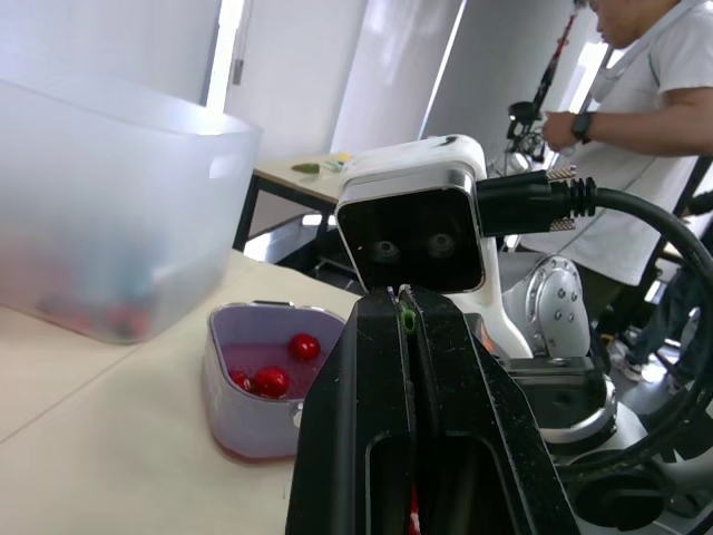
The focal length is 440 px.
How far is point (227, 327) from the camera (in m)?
0.43
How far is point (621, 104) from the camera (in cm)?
101.2
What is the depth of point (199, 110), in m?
0.58
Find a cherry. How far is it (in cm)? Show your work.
Pixel: (305, 348)
Edge pixels: (289, 347), (320, 347)
Size in pixels = 320 − 289 = 31 px
Actual size ≈ 3.2 cm
Distance from the camera = focal length × actual size ÷ size in pixels = 440 × 3.2 ÷ 31 = 45.4 cm
